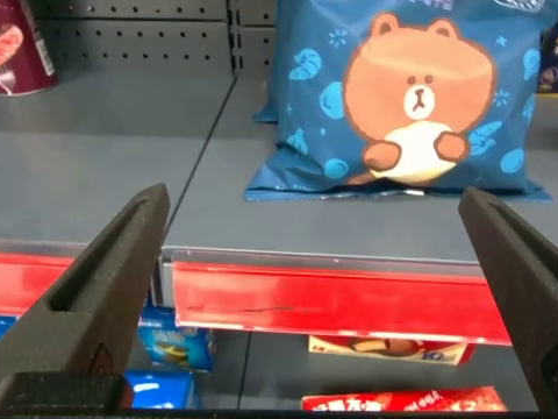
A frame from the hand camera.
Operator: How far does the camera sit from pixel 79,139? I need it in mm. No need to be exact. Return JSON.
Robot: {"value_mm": 337}
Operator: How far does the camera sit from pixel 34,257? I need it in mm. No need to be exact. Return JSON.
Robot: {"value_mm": 241}
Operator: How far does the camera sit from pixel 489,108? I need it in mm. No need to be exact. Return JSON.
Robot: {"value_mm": 229}
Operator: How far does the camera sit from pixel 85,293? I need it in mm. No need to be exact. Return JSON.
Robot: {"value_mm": 82}
